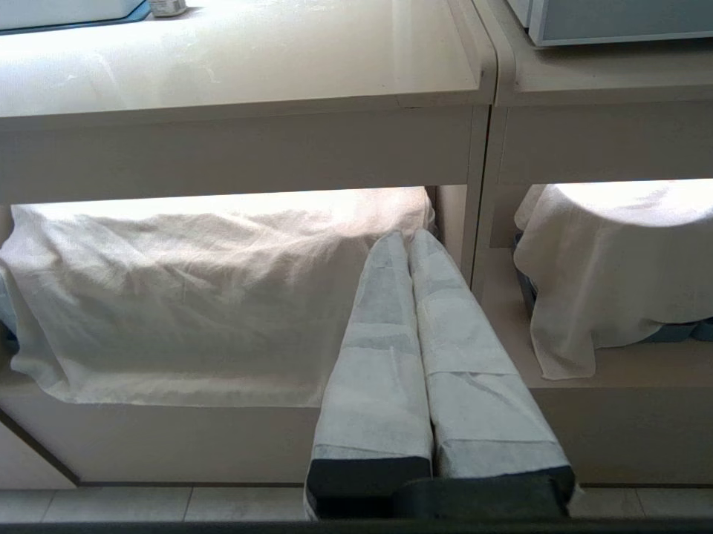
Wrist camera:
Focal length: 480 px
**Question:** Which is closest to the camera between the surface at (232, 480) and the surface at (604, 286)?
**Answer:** the surface at (604, 286)

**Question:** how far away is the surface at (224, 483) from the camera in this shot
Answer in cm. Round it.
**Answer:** 107 cm

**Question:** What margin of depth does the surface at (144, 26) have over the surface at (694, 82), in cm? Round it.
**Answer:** 24 cm

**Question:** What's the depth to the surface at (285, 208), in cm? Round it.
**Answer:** 79 cm

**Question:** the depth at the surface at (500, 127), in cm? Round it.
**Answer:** 46 cm

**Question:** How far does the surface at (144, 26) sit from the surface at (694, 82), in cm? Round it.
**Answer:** 66 cm

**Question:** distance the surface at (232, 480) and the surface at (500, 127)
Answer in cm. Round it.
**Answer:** 94 cm

